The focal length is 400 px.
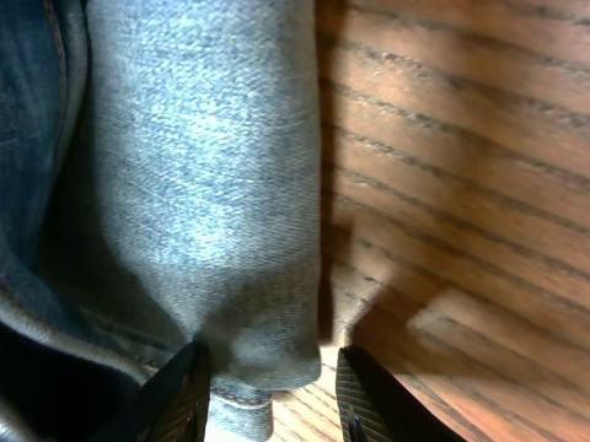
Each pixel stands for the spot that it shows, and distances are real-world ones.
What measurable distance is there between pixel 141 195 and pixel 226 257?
0.077 feet

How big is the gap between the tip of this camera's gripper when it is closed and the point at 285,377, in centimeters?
0.6

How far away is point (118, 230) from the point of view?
0.093 metres

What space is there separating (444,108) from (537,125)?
15 millimetres

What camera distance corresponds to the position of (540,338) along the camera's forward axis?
0.083 metres

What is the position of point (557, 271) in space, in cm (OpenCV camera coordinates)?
(4.9, 1.0, 7.7)

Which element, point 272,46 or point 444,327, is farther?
point 444,327

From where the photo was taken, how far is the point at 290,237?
84 millimetres

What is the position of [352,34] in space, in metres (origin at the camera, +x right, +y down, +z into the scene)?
(0.010, -0.034, 0.074)

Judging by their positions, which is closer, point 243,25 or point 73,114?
point 243,25

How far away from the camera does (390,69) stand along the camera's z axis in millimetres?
74

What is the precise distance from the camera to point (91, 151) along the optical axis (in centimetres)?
8.9

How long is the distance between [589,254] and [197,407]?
0.266 feet

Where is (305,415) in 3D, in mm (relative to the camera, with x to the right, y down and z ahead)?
(3, 56, 114)

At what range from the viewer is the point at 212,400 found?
0.108m

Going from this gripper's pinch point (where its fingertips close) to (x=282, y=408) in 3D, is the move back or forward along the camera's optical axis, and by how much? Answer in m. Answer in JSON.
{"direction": "forward", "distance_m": 0.022}

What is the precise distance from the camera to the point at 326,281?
95 mm

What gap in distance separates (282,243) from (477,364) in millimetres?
51

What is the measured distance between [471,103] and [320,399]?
0.272 feet

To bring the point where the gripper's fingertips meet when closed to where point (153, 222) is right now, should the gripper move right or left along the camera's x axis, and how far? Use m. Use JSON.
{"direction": "left", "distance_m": 0.026}

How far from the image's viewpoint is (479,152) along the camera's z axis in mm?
74

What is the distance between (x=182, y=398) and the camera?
71 mm

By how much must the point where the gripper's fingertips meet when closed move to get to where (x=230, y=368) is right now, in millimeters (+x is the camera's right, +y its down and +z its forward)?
(-10, 3, 5)

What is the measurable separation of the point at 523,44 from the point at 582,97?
0.042ft
